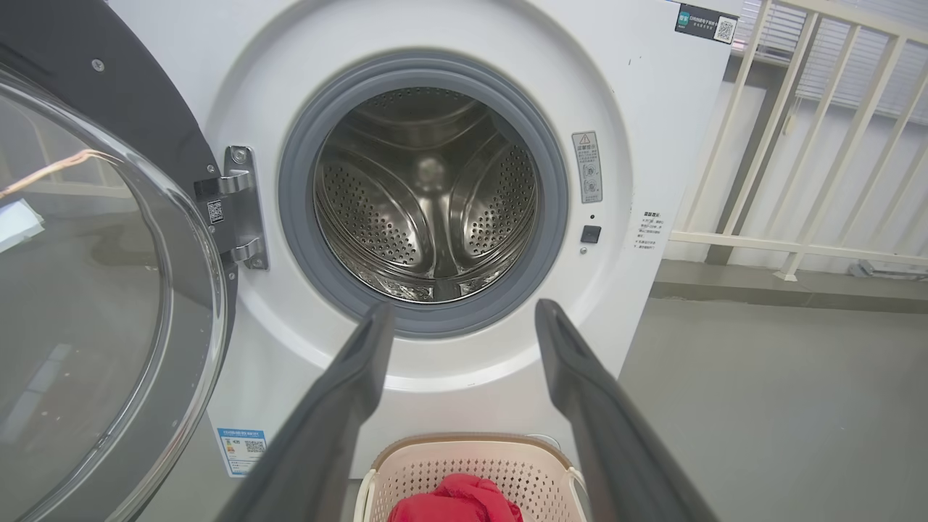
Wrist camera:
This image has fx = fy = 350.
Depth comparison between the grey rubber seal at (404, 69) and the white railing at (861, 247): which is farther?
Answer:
the white railing
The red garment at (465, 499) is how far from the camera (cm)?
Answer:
roughly 47.9 cm
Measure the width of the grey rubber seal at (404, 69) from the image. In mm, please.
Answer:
roughly 337 mm
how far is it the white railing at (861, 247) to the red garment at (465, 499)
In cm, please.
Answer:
roughly 219.7 cm
